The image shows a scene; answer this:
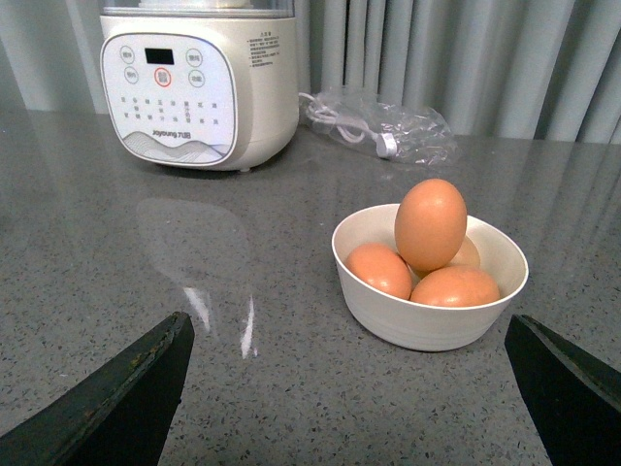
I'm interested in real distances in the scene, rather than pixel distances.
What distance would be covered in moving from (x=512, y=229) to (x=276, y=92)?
0.927 feet

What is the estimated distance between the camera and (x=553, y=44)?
54.9 cm

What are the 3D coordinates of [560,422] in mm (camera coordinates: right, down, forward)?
(53, 39, 82)

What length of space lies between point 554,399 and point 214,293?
8.95 inches

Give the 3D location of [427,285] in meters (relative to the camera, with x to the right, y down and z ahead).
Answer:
(0.068, 0.028, 0.226)

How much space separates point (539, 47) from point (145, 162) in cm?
57.9

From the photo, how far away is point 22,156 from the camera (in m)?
0.515

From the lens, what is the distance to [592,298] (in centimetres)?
27.6

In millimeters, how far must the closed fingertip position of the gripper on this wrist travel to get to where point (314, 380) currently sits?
125

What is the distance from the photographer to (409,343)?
22.4 centimetres

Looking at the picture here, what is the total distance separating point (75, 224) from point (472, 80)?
57.4cm

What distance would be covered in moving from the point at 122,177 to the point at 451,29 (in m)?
0.511

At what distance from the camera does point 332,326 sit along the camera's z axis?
0.248 m

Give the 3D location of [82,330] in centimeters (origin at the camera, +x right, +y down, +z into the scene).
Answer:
(-14.4, 5.8, 24.2)

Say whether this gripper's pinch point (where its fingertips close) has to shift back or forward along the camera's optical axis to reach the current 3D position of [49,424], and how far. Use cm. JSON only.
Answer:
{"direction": "back", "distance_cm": 3.8}

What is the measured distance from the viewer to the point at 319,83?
638 mm

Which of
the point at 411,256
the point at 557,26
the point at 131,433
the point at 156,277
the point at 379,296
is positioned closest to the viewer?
the point at 131,433

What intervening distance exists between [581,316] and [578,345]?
0.100ft

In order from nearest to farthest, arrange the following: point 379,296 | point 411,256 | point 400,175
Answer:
point 379,296, point 411,256, point 400,175

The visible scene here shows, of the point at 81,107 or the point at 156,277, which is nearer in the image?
the point at 156,277

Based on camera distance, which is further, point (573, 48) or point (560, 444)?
point (573, 48)

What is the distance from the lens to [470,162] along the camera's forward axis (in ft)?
1.695

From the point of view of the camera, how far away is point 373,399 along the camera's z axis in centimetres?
20.3

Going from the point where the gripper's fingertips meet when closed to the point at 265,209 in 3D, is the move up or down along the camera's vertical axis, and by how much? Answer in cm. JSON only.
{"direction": "up", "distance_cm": 5.1}

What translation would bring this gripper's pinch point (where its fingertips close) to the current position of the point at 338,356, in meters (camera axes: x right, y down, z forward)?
(0.008, 0.047, 0.126)

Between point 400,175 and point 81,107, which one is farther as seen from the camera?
point 81,107

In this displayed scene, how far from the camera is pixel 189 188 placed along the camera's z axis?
0.425 m
